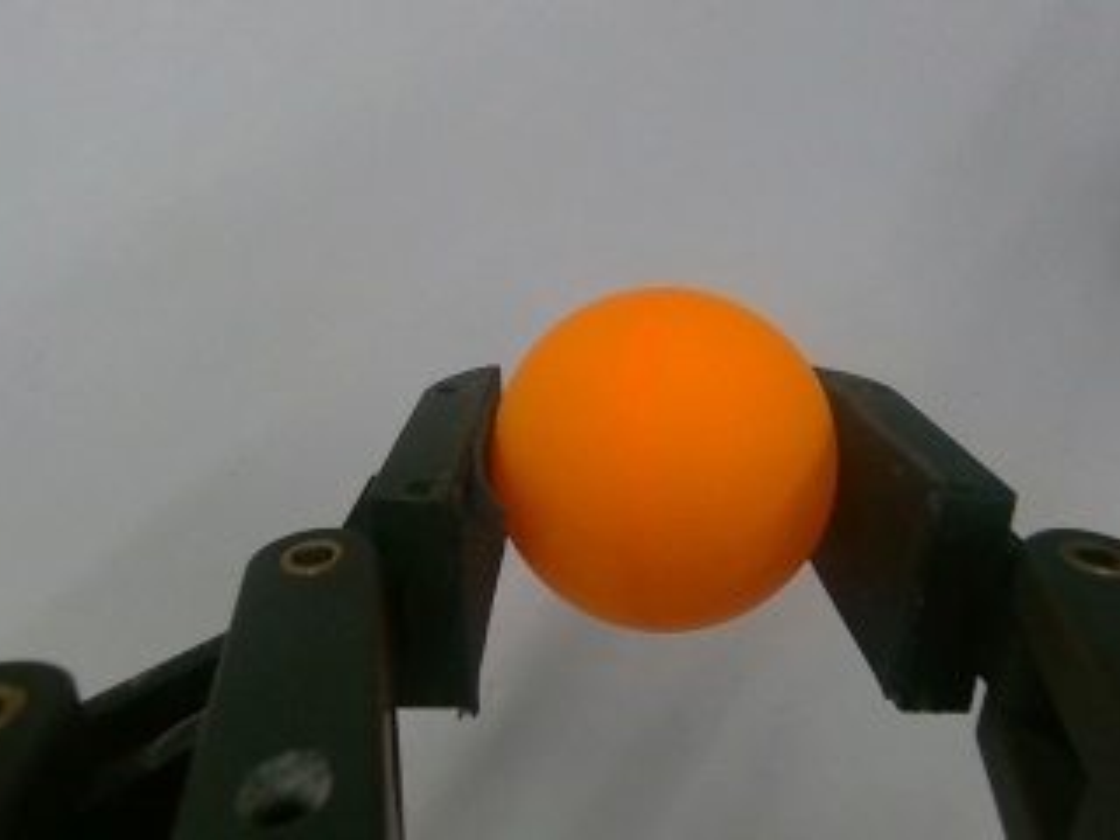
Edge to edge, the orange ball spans 4.1 cm.
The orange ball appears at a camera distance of 8.4 cm.
